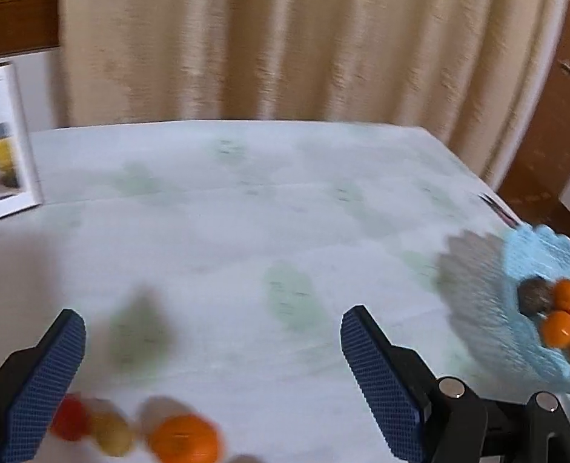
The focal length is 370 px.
**Question:** The spot at column 374, row 153 is further than the spot at column 329, row 313 by how much in cm?
**Answer:** Something like 21.5 cm.

**Question:** Which one is less deep in the scene, the spot at column 176, row 202 or the spot at column 39, row 295?
**Answer:** The spot at column 39, row 295 is the nearer one.

**Question:** Estimate the camera's range to the spot at column 523, row 250. I need it in cm.
**Answer:** Around 35.6 cm.

**Question:** Quick check: how far is the spot at column 23, row 16 from the spot at column 374, row 153 in cm?
**Answer:** That's roughly 62.5 cm.

**Question:** Check: the spot at column 287, row 297 nearer than 60 cm to camera? Return a boolean.
**Answer:** true

**Question:** Give the depth of the spot at column 23, row 16 relative to the camera. I need it in cm.
**Answer:** Its depth is about 44.6 cm.

